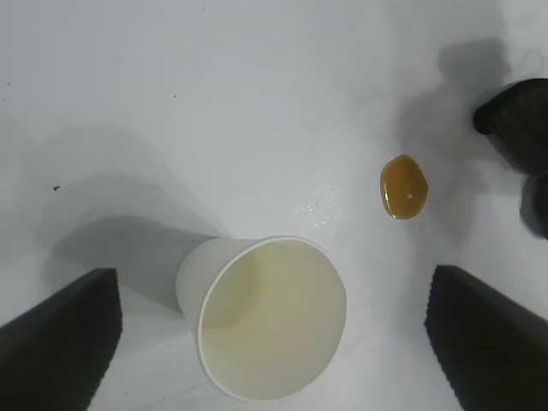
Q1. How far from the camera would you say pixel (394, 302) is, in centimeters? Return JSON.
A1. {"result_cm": 31.6}

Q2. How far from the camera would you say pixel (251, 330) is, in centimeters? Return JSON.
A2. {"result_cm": 23.5}

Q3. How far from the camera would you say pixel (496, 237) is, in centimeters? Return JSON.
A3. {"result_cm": 36.5}

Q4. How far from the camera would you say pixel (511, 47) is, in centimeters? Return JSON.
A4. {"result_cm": 36.9}

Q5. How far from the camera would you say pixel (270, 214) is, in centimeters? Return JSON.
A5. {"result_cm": 26.8}

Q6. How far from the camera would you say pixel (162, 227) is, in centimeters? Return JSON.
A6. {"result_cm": 23.7}

